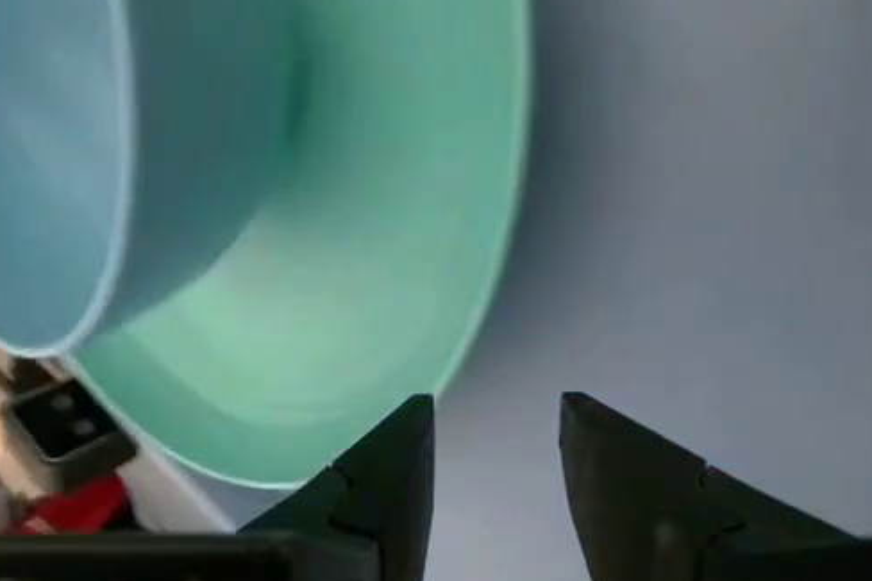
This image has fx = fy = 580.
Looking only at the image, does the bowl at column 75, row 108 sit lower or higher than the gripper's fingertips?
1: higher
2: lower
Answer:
1: higher
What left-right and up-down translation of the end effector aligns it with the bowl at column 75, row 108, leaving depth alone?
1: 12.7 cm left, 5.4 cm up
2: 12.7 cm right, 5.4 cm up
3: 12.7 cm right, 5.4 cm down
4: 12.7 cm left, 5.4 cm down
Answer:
1: 12.7 cm left, 5.4 cm up
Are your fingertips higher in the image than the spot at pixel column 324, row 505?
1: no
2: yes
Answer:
2: yes
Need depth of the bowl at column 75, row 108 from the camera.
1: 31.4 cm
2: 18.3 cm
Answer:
2: 18.3 cm
